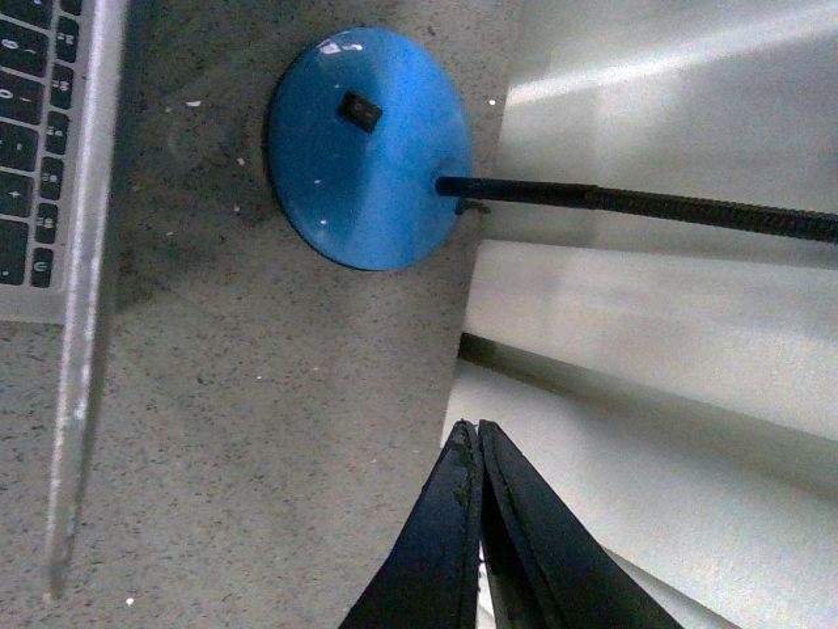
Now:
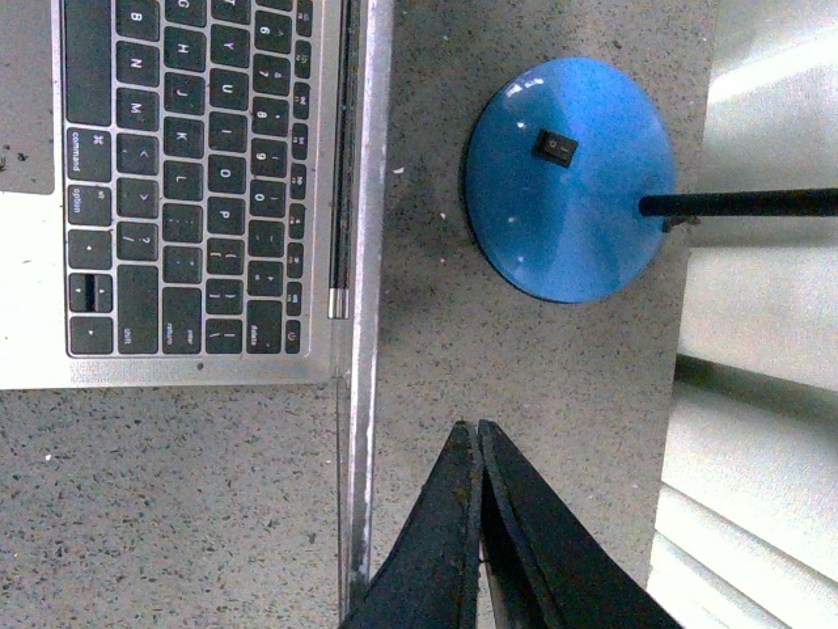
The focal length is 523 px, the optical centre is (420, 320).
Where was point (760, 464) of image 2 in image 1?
[516, 427]
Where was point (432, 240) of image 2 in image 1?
[227, 186]
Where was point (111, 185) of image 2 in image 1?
out of view
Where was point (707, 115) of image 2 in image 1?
[504, 117]
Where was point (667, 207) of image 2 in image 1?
[461, 189]
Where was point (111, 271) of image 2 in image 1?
out of view
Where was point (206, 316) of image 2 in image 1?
out of view
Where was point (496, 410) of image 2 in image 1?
[284, 371]
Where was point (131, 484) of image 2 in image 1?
out of view
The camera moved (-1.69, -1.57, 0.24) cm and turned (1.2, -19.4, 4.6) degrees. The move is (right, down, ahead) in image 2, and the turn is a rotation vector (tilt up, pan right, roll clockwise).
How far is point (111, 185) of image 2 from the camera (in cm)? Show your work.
Match in image 1: out of view, so can't triangulate
Depth by eye ≈ 22.9 cm
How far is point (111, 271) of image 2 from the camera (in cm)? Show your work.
Match in image 1: out of view, so can't triangulate
Depth by eye ≈ 23.4 cm
